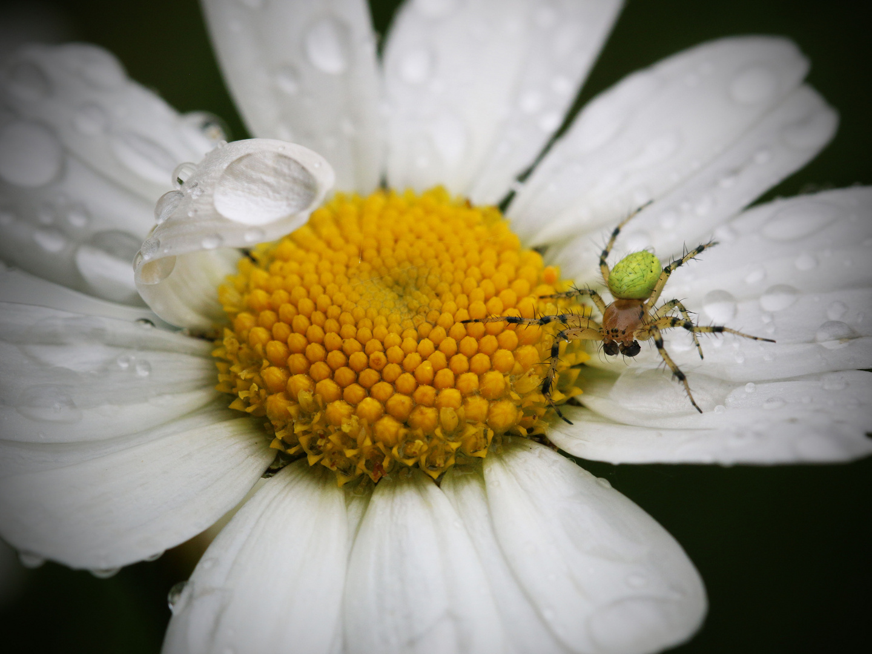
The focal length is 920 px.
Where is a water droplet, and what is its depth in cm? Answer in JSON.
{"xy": [267, 190], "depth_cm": 3.3}
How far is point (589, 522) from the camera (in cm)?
3.2
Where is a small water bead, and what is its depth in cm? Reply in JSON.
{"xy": [48, 404], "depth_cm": 3.4}
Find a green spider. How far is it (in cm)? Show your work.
Location: (625, 312)
Edges: (465, 320), (774, 341)
Span in pixels = √((774 - 465)² + (341 - 320)²) = 310 px
Physical span ≈ 1.2 cm
Distance = focal length · physical span / span in pixels = 920 · 1.2 / 310 = 3.6 cm
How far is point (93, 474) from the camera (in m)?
0.03
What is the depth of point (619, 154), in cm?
4.3
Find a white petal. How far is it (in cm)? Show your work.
Location: (653, 134)
Edges: (515, 225), (792, 45)
Span in pixels = √((792 - 515)² + (225 - 45)²) = 330 px
Physical span ≈ 1.5 cm
Distance = focal length · physical span / span in pixels = 920 · 1.5 / 330 = 4.2 cm
